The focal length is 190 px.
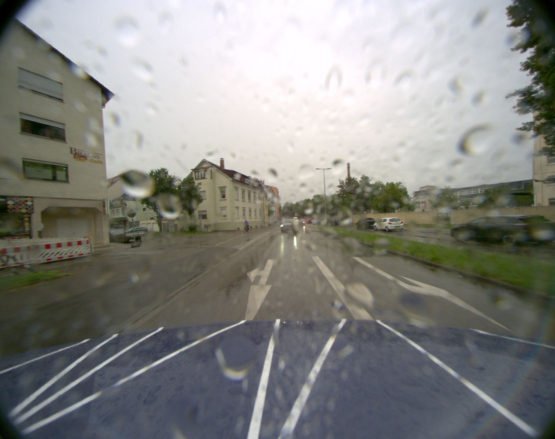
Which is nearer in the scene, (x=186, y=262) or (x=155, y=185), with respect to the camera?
(x=186, y=262)

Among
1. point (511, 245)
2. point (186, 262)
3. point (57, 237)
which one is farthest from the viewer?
point (57, 237)

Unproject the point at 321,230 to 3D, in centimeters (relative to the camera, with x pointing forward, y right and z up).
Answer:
(2496, 544, -112)

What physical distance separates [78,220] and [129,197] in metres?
44.6

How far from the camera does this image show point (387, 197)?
32959 mm

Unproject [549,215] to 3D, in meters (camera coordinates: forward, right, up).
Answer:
(18.18, 25.27, 0.59)

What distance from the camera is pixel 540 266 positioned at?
15.0 ft

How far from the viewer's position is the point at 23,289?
5.01 metres

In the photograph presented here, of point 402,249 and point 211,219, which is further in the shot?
point 211,219

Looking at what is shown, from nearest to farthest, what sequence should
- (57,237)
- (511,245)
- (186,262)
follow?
(186,262) → (511,245) → (57,237)

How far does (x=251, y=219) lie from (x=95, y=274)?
3379cm

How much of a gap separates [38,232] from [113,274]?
11.5 m

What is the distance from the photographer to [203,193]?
3404 cm

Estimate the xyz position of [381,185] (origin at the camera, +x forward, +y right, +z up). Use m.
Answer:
(58.50, 30.79, 10.79)

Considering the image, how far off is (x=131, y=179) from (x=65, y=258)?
208ft

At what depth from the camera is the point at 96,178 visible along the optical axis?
48.5 feet

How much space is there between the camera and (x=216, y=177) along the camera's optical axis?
34556 millimetres

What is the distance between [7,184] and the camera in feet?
37.5

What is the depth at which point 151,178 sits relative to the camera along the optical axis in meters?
30.8

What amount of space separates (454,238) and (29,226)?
2687 cm

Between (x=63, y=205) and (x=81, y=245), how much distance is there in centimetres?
476

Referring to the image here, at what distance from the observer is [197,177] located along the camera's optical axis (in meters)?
34.4
